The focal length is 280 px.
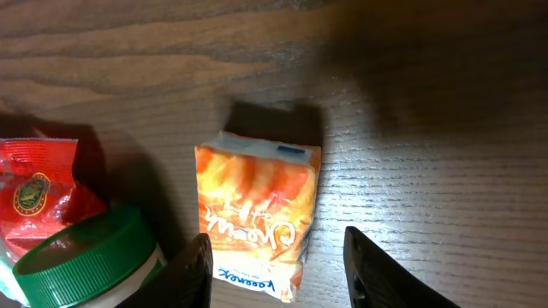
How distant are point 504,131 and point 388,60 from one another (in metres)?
0.049

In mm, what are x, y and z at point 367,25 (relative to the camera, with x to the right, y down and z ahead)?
(36, -47, 103)

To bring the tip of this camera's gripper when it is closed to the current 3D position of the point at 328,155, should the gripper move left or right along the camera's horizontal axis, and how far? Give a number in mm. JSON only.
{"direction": "right", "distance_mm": 26}

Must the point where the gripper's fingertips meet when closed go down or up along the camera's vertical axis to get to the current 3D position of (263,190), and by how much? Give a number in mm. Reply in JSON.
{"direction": "up", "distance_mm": 20}

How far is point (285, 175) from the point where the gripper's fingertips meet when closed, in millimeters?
29

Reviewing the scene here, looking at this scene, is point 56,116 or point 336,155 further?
point 56,116

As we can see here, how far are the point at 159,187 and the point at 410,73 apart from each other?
0.487ft

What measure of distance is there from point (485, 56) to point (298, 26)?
6.7 centimetres

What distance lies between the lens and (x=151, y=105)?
151mm

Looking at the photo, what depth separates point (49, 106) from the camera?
0.181 meters

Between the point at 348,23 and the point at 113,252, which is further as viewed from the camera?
the point at 113,252

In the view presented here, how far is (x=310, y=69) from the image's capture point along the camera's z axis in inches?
4.55

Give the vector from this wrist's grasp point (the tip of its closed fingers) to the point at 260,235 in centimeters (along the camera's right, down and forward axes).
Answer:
(-0.4, 0.0, 2.2)

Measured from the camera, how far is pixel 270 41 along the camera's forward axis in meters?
0.117

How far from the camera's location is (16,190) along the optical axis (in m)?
0.179

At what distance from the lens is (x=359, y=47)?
106mm

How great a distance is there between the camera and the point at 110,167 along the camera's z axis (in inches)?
7.13

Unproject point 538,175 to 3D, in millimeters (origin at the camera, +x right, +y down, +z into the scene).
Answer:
(98, 8, 101)

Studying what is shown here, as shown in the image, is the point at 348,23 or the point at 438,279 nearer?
the point at 348,23

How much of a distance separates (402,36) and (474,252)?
9.6cm

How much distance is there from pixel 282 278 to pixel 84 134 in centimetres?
15.4

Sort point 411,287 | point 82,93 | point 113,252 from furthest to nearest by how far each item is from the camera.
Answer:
point 82,93 → point 113,252 → point 411,287

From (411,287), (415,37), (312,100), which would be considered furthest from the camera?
(312,100)

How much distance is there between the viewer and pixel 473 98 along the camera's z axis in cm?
9.9

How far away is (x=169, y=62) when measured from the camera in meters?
0.137

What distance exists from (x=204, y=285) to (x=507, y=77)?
12.1cm

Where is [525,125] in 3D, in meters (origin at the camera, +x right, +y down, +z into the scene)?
(0.089, -0.010, 0.097)
